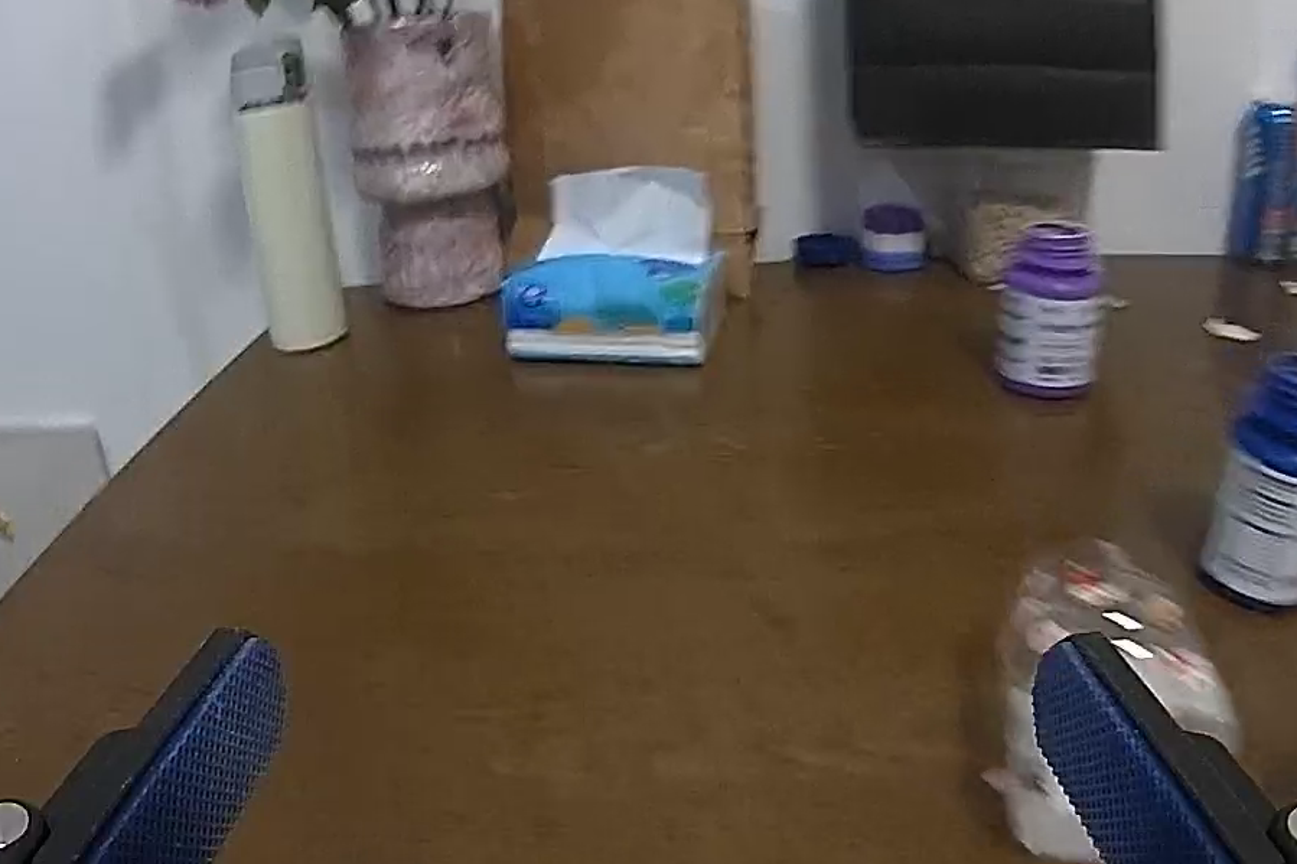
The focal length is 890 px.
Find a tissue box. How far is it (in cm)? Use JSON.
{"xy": [626, 310], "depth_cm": 56.1}
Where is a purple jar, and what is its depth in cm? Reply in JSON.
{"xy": [1051, 316], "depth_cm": 47.9}
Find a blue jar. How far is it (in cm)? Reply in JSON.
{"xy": [1291, 479], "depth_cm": 27.8}
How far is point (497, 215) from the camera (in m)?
0.74
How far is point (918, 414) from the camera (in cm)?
49.5
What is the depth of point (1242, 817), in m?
0.06
